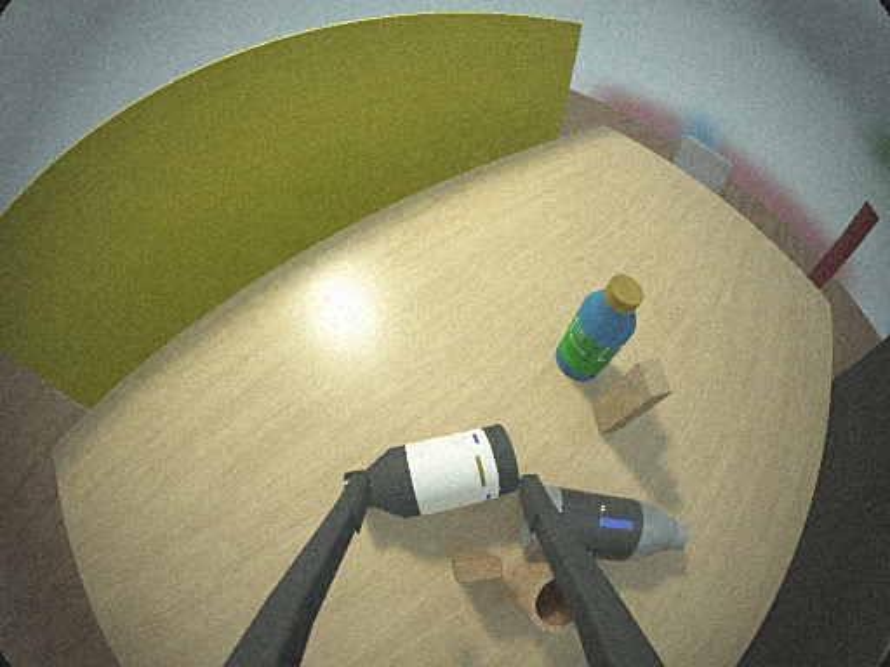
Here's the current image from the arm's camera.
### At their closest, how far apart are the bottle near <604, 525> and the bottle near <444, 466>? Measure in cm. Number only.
1.5

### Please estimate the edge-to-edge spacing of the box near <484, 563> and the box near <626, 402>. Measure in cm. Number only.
14.4

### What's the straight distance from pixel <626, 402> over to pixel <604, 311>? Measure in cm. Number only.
7.3

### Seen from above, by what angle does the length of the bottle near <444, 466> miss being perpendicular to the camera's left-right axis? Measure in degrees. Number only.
74

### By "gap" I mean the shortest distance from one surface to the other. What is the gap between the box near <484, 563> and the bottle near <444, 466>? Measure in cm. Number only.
3.6

